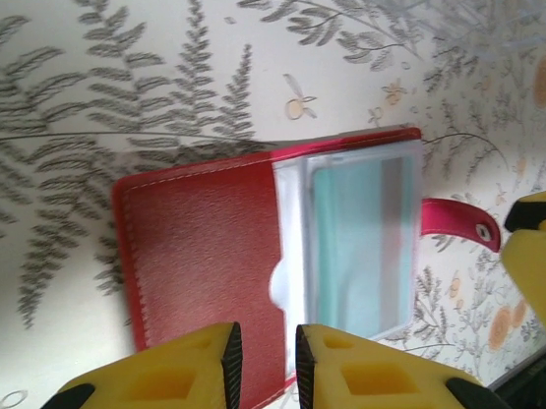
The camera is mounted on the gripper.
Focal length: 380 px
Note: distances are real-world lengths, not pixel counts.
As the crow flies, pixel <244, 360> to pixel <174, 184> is 3 in.
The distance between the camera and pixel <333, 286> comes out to 7 in.
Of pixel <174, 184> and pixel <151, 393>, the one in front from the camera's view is pixel <151, 393>.
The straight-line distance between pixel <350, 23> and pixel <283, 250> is 4 in.
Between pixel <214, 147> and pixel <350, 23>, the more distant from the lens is pixel <350, 23>.
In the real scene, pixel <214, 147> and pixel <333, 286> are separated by 3 in, point to point.
